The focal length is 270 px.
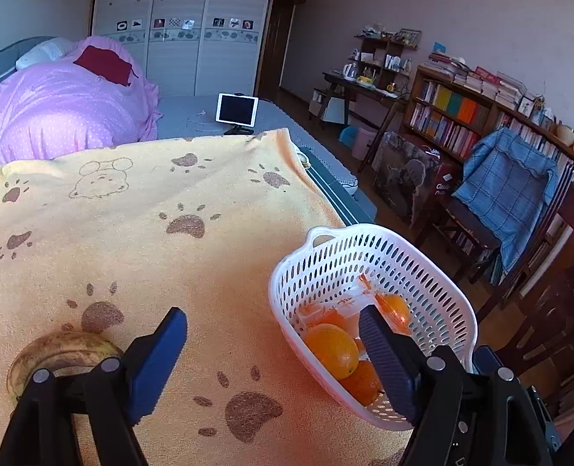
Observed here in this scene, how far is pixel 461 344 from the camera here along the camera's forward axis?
0.184m

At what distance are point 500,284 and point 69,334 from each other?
2.666ft

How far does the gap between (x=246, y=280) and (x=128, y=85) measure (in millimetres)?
1665

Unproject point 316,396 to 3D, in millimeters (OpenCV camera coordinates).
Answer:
(26, 134, 191)

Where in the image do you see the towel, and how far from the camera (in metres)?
(144, 229), 0.277 metres

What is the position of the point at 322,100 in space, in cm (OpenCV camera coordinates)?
(46.6, -170.3, 313.9)

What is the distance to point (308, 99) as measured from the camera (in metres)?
3.946

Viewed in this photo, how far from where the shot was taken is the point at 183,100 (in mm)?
1996

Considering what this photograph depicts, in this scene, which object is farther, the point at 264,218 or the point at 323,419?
the point at 264,218

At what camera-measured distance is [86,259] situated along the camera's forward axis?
0.744 feet

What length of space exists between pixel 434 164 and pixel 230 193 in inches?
63.06

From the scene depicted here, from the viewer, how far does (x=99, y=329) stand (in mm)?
185

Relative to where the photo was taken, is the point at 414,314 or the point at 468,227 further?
the point at 468,227

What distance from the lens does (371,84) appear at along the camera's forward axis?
224.6cm

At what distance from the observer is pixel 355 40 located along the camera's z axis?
2689 millimetres

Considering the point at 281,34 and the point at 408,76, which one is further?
the point at 281,34

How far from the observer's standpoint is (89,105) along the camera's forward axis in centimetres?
73.2

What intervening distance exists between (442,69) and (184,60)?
9.843 feet
